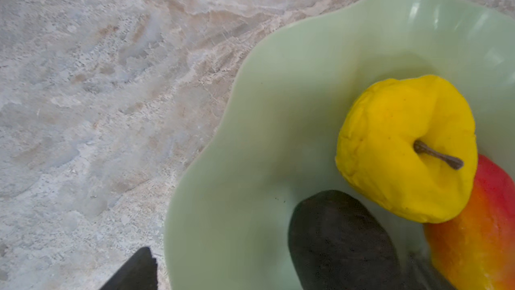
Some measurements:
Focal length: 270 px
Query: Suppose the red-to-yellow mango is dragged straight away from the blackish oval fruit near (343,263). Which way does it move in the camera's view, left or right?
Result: right
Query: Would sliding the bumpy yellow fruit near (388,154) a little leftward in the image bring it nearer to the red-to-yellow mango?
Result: no
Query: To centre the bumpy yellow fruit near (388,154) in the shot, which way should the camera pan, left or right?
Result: right
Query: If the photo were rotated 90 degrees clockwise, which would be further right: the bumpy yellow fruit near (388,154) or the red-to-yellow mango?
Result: the bumpy yellow fruit
